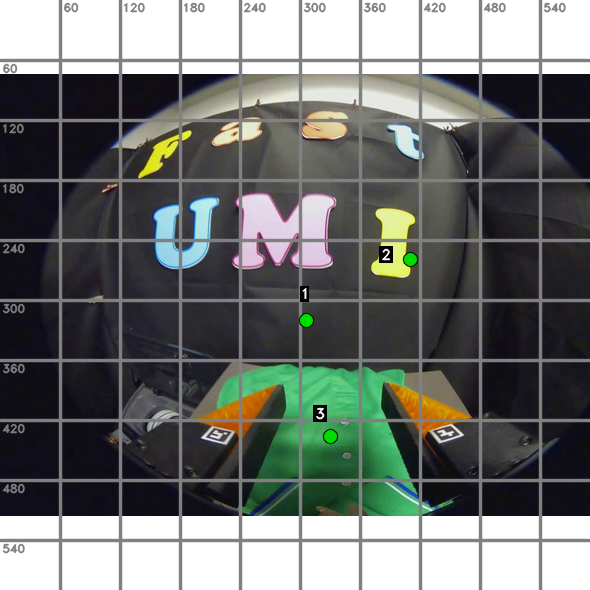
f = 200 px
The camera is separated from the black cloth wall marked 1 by twenty-nine inches.
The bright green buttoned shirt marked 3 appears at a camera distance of six inches.
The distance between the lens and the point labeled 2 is twenty-six inches.
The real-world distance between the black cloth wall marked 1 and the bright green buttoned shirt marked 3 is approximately twenty-four inches.
